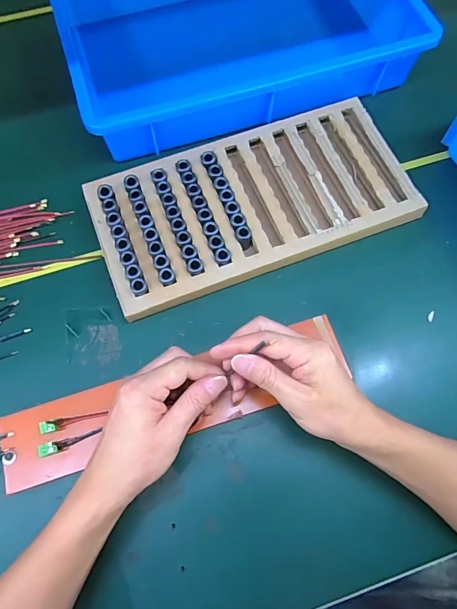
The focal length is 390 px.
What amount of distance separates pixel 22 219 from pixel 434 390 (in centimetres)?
49.6

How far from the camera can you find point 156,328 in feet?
1.368

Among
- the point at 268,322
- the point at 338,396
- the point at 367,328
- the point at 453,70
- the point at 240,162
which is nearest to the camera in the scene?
the point at 338,396

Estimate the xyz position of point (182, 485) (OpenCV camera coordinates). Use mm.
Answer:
(-44, 172, 370)

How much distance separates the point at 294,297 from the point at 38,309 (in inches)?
11.09

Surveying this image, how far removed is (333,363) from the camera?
31.2 centimetres

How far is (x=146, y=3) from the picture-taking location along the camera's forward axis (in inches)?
22.69

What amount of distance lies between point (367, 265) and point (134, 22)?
49.8 cm

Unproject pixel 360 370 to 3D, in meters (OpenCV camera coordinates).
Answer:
(0.138, 0.069, 0.408)

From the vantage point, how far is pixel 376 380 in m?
0.402

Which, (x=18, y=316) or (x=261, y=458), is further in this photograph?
(x=18, y=316)

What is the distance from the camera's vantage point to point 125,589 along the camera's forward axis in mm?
338

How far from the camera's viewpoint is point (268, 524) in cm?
36.5

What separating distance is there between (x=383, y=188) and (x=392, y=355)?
190 millimetres

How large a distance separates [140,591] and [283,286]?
1.030 feet

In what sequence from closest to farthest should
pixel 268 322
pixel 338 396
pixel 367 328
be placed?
1. pixel 338 396
2. pixel 268 322
3. pixel 367 328

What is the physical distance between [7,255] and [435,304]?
1.583ft

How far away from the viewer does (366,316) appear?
0.422 metres

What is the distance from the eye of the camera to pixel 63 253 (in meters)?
0.450

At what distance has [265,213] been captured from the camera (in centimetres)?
44.7

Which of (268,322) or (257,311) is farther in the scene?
(257,311)

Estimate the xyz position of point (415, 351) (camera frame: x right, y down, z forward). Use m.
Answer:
(0.199, 0.050, 0.413)

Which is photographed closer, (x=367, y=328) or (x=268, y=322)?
(x=268, y=322)
